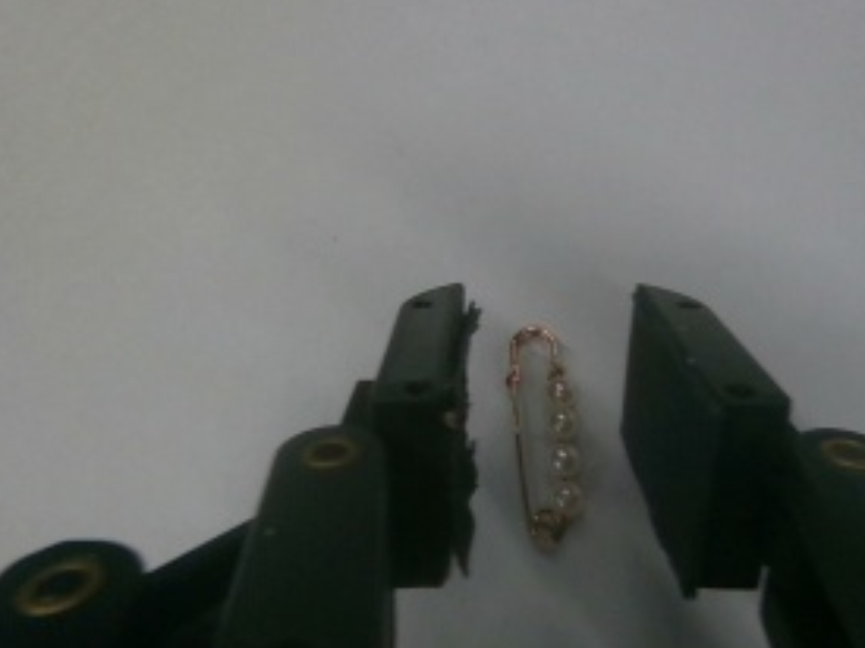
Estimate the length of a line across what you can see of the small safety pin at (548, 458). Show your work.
Actual size ≈ 3.9 cm
Edges: (532, 325), (559, 540)
Apparent size = √((559 - 532)² + (540 - 325)²) = 217 px
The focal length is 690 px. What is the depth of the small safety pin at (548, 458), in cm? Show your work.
Depth = focal length · actual size / apparent size = 690 · 3.9 / 217 = 12.4 cm
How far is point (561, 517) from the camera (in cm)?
11.4
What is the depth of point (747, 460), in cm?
7.2
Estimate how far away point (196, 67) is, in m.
0.166
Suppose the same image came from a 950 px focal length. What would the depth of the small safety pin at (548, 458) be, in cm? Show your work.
Depth = focal length · actual size / apparent size = 950 · 3.9 / 217 = 17.1 cm
